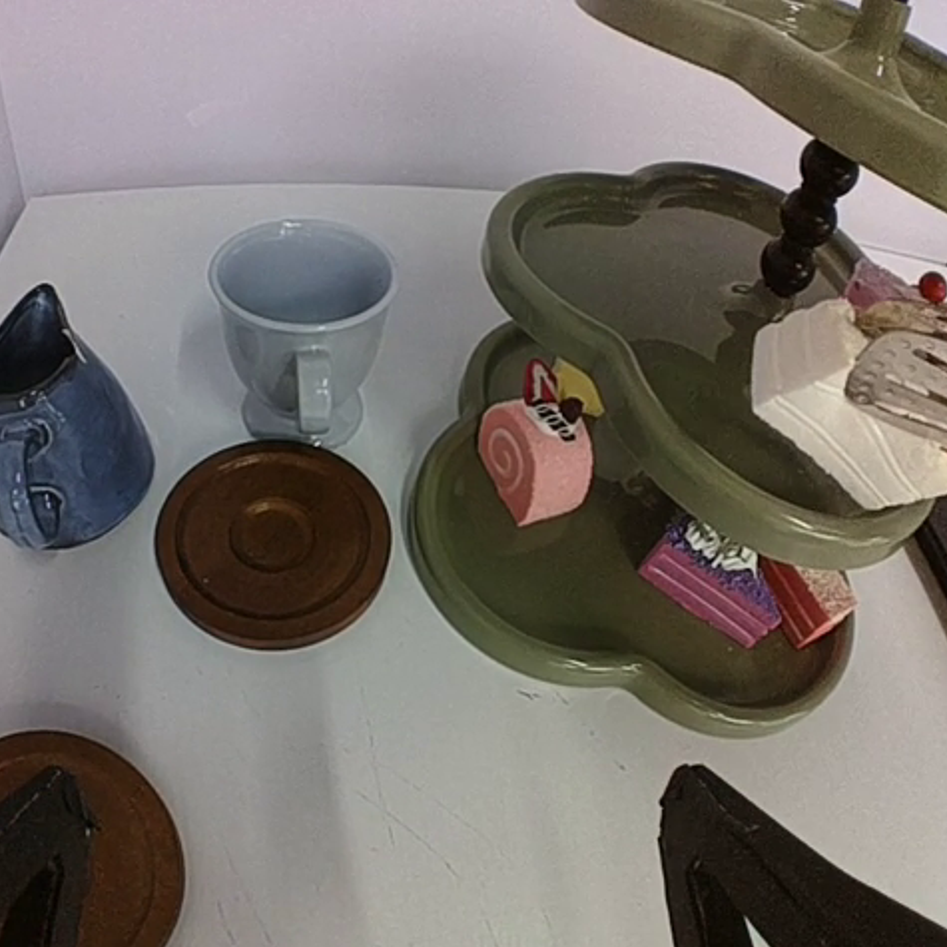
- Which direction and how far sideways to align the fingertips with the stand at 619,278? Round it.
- right: 10 centimeters
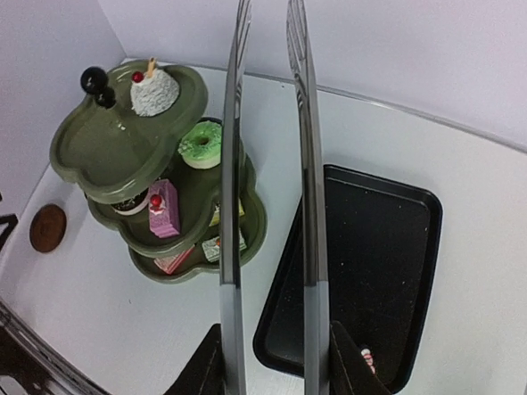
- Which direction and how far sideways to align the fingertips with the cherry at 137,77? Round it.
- left: 15 centimeters
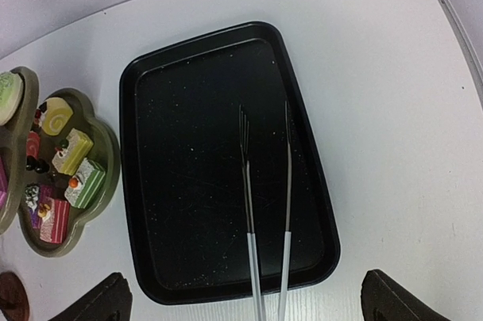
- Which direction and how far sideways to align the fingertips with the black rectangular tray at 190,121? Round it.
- left: 7 centimeters
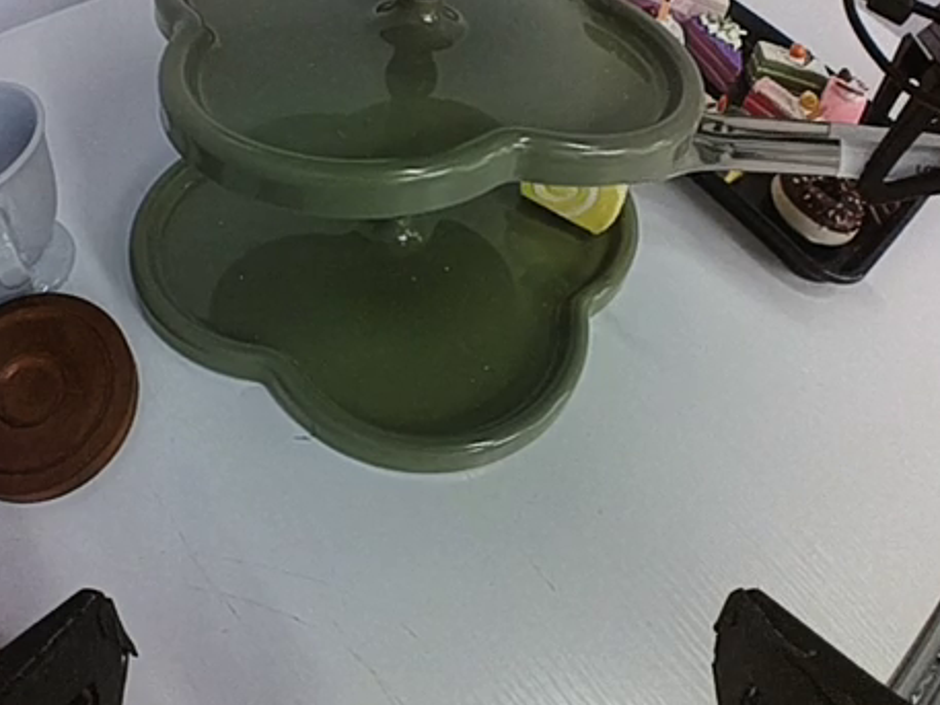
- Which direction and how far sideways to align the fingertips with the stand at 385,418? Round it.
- left: 2 centimeters
